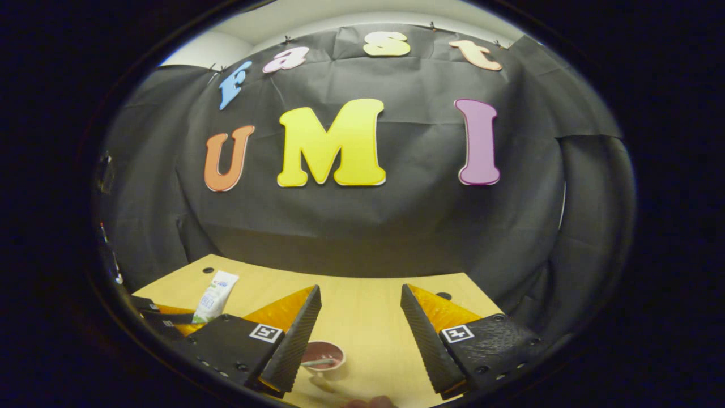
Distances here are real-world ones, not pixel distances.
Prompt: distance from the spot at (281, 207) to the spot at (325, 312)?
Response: 38.2 cm

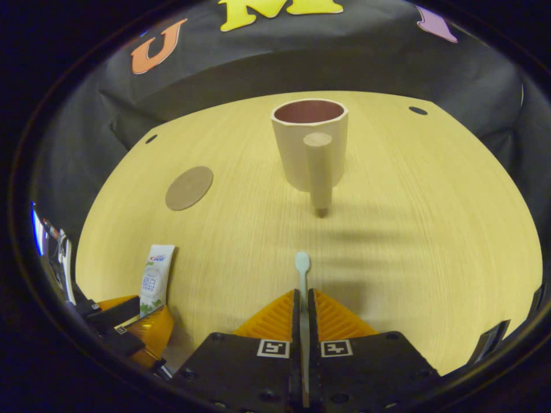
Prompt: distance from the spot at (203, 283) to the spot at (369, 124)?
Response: 39.4 cm

